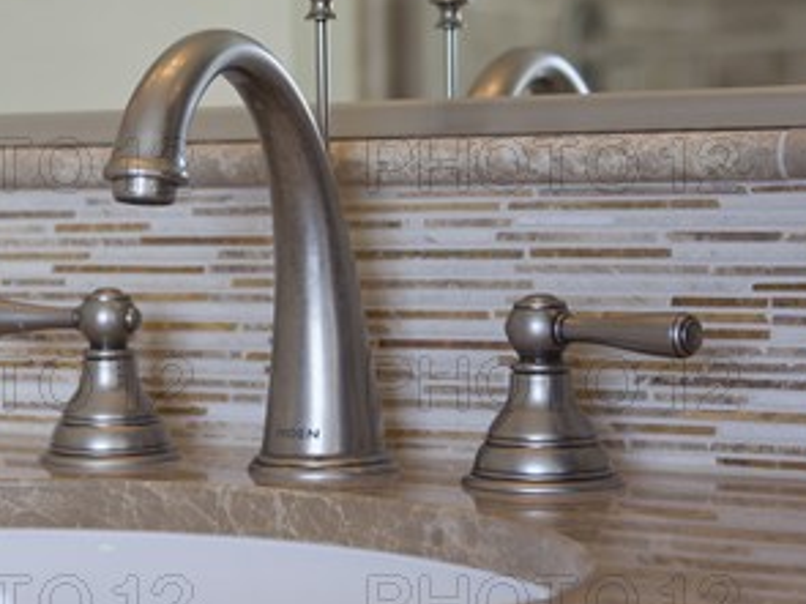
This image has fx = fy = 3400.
| required jaw opening for the brushed nickel faucet handle at column 550, row 400 (metres) | 0.09 |
| length of the chrome faucet at column 301, row 239 (metres) | 0.19 |
